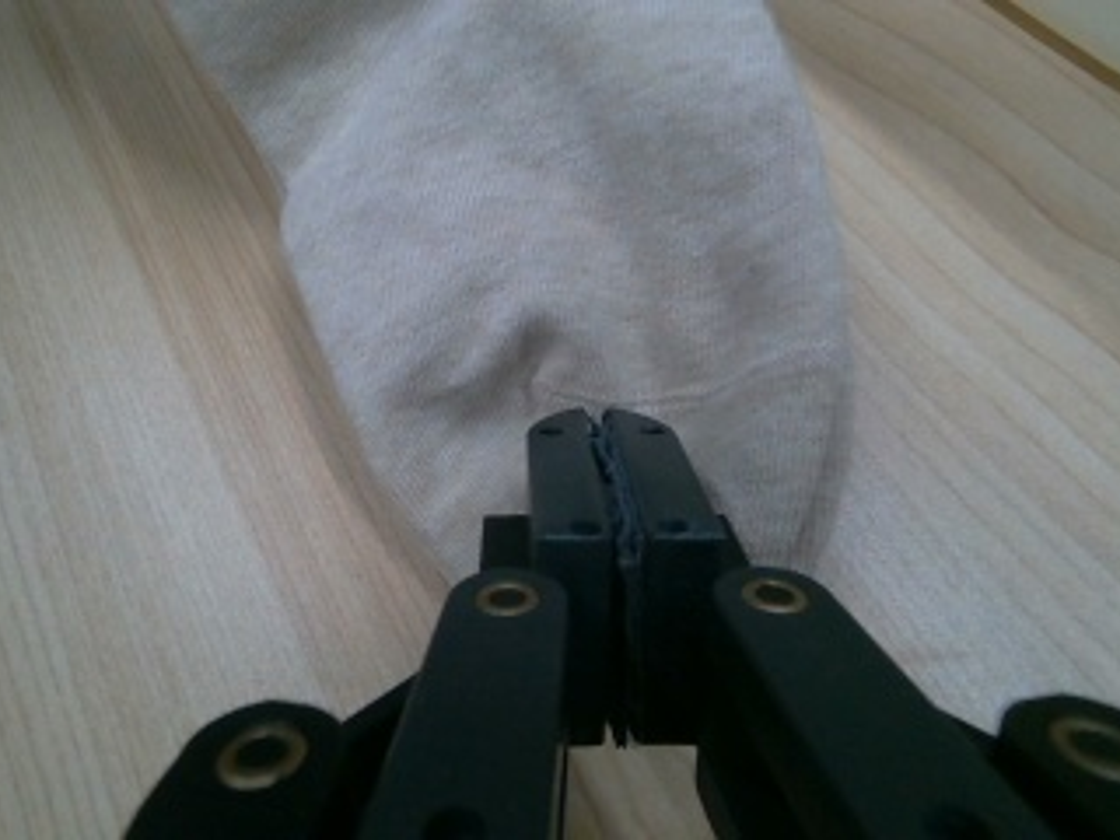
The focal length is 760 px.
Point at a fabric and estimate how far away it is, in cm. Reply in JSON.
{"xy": [561, 229], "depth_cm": 10.8}
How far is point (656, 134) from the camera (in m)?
0.103
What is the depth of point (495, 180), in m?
0.111
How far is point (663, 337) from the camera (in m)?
0.103
